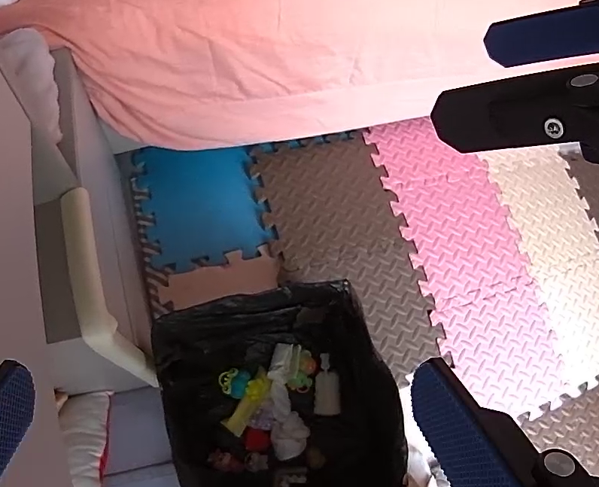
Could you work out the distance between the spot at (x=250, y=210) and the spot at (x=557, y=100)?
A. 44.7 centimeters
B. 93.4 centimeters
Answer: B. 93.4 centimeters
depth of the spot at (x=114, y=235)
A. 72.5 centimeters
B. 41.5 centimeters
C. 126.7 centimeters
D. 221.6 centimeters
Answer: A. 72.5 centimeters
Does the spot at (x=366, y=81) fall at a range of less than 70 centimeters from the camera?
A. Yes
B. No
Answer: B. No
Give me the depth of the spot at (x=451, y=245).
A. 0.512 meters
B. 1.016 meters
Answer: B. 1.016 meters
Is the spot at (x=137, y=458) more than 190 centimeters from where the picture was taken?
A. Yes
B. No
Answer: B. No
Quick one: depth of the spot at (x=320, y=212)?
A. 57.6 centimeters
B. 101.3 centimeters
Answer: B. 101.3 centimeters
